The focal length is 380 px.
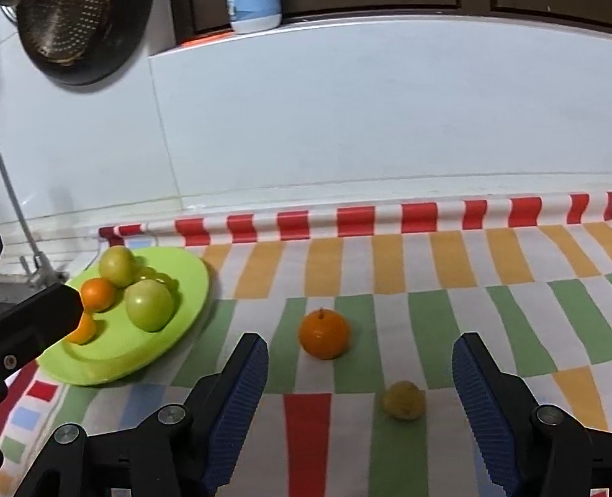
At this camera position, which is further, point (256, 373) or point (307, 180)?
point (307, 180)

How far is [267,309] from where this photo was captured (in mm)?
364

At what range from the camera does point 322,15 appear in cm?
40.0

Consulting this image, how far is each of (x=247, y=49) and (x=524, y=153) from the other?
343 mm

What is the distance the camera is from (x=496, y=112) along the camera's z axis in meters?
0.372

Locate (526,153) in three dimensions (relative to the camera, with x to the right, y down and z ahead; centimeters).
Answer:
(26.1, -11.4, 39.2)

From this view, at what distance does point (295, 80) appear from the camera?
1.268 ft

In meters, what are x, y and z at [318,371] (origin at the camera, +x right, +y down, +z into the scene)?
(0.008, 0.097, 0.291)

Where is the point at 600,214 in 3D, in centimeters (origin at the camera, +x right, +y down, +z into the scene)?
(38.2, -4.2, 39.0)

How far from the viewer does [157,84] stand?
15.80 inches

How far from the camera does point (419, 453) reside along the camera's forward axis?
21.4 centimetres

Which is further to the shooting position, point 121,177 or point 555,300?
point 121,177

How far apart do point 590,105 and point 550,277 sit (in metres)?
0.224

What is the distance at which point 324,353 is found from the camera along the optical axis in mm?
291

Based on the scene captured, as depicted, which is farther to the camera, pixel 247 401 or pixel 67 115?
pixel 67 115

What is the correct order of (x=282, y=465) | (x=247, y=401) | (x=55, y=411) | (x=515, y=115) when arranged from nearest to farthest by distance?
(x=247, y=401) → (x=282, y=465) → (x=55, y=411) → (x=515, y=115)

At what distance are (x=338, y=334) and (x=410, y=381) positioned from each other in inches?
2.72

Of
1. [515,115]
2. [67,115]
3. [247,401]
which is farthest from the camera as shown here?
[67,115]

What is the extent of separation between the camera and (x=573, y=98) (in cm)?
34.4

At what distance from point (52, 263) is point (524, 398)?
0.638m

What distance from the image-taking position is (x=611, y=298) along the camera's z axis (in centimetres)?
28.3

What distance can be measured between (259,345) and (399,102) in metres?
0.349

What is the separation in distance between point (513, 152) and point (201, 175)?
38.2 cm
